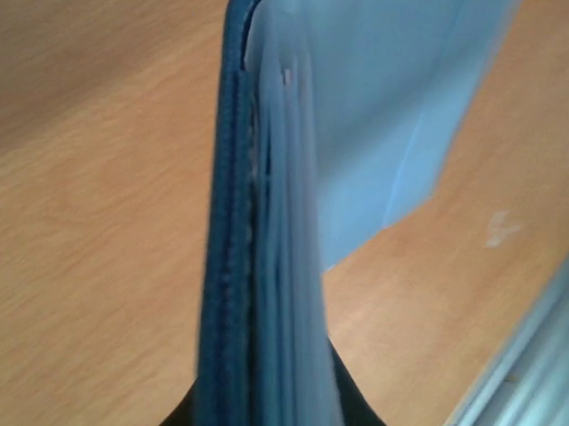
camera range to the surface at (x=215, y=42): 34.7 centimeters
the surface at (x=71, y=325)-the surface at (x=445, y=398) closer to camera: The surface at (x=71, y=325)
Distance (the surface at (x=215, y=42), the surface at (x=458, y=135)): 25.1 centimeters
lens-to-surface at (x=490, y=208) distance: 42.7 centimeters
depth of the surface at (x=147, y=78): 32.4 centimeters
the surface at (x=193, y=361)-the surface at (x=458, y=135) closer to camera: The surface at (x=193, y=361)
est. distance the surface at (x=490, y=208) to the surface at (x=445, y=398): 18.2 centimeters
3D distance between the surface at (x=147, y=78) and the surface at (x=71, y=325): 18.8 centimeters
